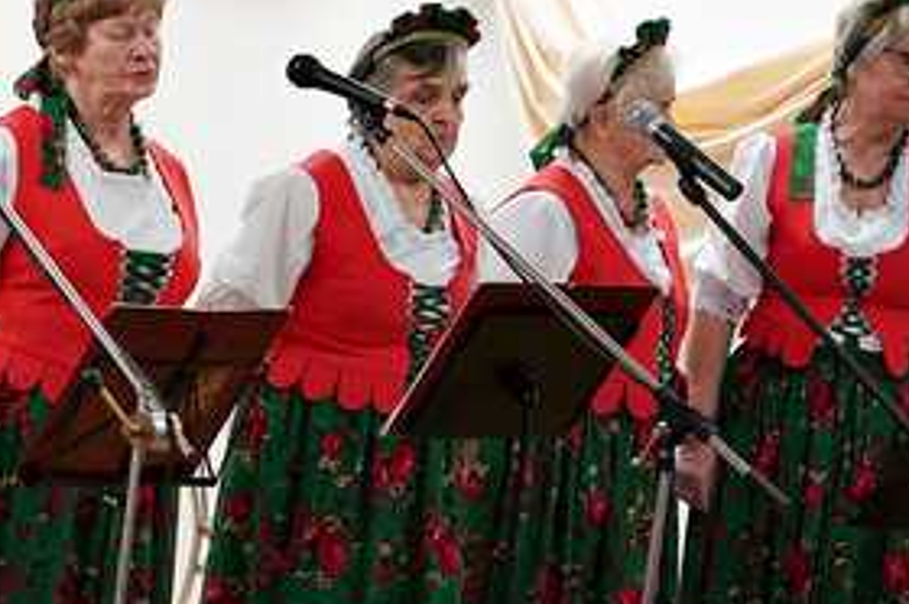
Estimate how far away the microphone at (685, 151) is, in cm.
422.7
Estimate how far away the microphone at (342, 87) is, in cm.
428.7
